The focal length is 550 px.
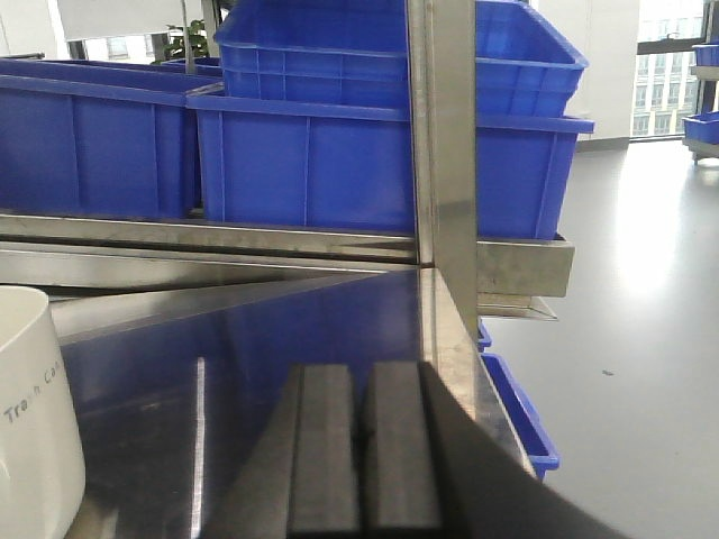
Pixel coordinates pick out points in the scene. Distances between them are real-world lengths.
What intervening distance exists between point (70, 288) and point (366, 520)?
2.104ft

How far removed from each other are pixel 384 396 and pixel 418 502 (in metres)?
0.024

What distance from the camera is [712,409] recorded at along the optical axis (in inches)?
56.09

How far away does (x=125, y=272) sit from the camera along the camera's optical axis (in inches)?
24.45

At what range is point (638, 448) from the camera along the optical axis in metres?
1.320

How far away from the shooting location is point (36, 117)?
68.2cm

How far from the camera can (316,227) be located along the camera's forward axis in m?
0.676

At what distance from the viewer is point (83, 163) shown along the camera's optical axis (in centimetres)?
70.8

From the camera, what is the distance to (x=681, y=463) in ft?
4.156

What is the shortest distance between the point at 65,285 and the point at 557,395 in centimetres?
131.1

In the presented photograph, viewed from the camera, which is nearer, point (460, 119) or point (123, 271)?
point (460, 119)

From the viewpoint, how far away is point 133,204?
72.7cm

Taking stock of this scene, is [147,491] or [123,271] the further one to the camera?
[123,271]

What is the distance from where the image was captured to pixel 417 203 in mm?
587

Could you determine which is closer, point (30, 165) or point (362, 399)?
point (362, 399)

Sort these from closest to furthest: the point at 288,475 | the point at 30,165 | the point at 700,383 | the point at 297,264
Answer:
the point at 288,475 → the point at 297,264 → the point at 30,165 → the point at 700,383

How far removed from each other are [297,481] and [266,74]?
605mm

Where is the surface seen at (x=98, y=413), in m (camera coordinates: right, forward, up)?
(-0.171, 0.368, -0.108)

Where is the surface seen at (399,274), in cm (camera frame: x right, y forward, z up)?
(4.2, 56.6, -2.5)

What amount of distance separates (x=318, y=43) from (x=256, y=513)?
3.045 ft

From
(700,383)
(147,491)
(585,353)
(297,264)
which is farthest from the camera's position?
(585,353)

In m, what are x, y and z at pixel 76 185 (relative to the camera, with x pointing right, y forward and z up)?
(-0.360, 0.717, 0.083)

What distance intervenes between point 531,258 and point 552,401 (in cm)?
100.5
